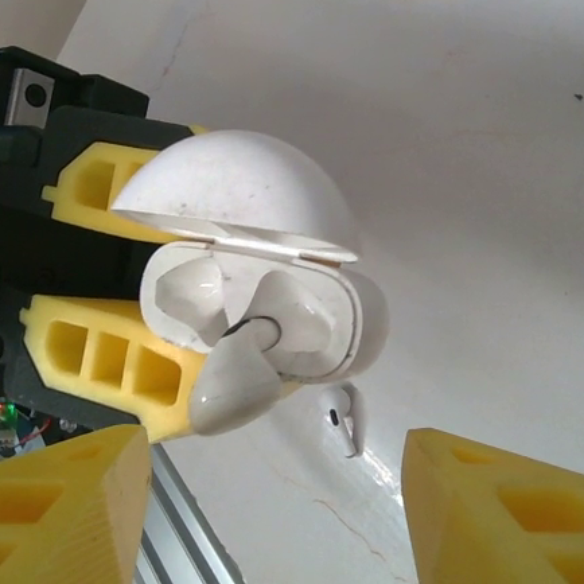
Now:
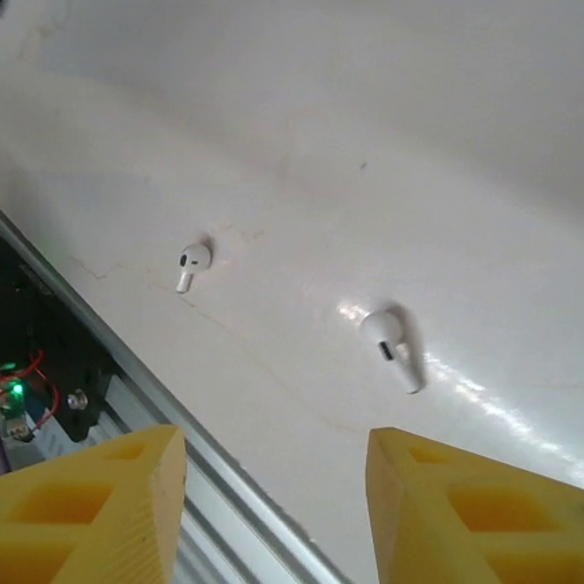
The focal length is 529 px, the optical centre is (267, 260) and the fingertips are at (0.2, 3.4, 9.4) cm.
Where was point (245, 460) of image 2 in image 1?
[200, 498]
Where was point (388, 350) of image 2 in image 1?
[336, 417]
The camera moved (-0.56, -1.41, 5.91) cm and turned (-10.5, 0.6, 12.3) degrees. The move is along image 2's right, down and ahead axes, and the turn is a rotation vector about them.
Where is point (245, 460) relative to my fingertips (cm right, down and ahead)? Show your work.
In image 1: (200, 498)
Lens distortion: small
Corrected for the turn = (200, 498) rotated by (10.5, -0.6, -12.3) degrees = (238, 399)
Disparity in y = 399 - 460 = -61 px
Pixels from centre = 399 - 260 = 139 px
Depth = (focal length · move down - pixels from centre · move ahead) / disparity = (529 · (-1.41) - 139 · 5.91) / (-61) = (-745.89 - 821.49) / (-61) = -1567.38 / (-61) = 25.7 cm
Right of the camera = (x - centre x) · depth / focal length = (245 - 267) · 25.7 / 529 = -1.1 cm
Down from the camera = (y - centre y) · depth / focal length = (460 - 260) · 25.7 / 529 = 9.7 cm
From the fingertips = (right, down, depth) - fingertips = (-1.1, 9.7, 25.7) - (0.2, 3.4, 9.4) = (-1.3, 6.3, 16.3) cm
Between the fingers? no
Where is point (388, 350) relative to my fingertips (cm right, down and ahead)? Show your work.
In image 1: (336, 417)
Lens distortion: small
Corrected for the turn = (336, 417) rotated by (10.5, -0.6, -12.3) degrees = (349, 300)
Disparity in y = 300 - 350 = -50 px
Pixels from centre = 300 - 260 = 40 px
Depth = (focal length · move down - pixels from centre · move ahead) / disparity = (529 · (-1.41) - 40 · 5.91) / (-50) = (-745.89 - 236.4) / (-50) = -982.29 / (-50) = 19.6 cm
Right of the camera = (x - centre x) · depth / focal length = (388 - 267) · 19.6 / 529 = 4.5 cm
Down from the camera = (y - centre y) · depth / focal length = (350 - 260) · 19.6 / 529 = 3.3 cm
From the fingertips = (right, down, depth) - fingertips = (4.5, 3.3, 19.6) - (0.2, 3.4, 9.4) = (4.3, -0.1, 10.2) cm
Between the fingers? no
